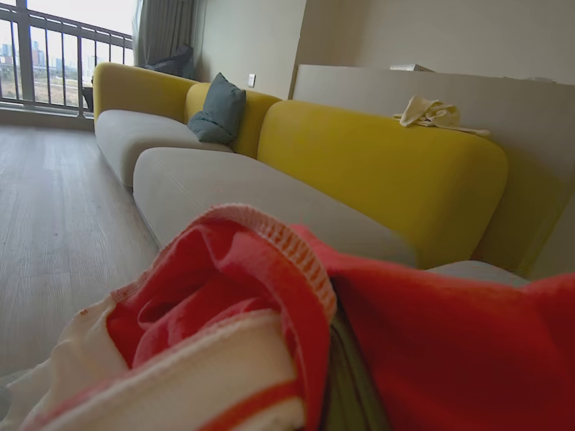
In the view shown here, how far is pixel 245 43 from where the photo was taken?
6.983 ft

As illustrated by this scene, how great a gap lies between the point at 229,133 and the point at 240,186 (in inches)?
29.44

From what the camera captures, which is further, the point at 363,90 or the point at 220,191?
the point at 363,90

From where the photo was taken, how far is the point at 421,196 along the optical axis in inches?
32.02

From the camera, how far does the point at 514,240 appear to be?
0.878m

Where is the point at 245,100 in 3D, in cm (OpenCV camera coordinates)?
(-21.4, -58.4, 151.1)

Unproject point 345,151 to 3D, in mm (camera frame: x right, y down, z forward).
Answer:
(208, -226, 1048)

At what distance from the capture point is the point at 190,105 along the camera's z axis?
219.6cm

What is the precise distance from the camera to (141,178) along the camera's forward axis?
3.923 feet

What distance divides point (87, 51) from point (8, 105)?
794 millimetres

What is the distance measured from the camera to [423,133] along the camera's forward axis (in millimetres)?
830

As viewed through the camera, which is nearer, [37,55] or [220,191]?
[220,191]

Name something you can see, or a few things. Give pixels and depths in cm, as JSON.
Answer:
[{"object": "seat", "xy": [252, 191], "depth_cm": 88.5}]

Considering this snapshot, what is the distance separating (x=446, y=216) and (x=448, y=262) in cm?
15.6

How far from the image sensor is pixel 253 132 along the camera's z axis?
154.2 cm

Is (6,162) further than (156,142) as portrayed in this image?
Yes

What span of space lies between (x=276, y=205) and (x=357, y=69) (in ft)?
2.989

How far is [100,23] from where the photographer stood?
2631 mm
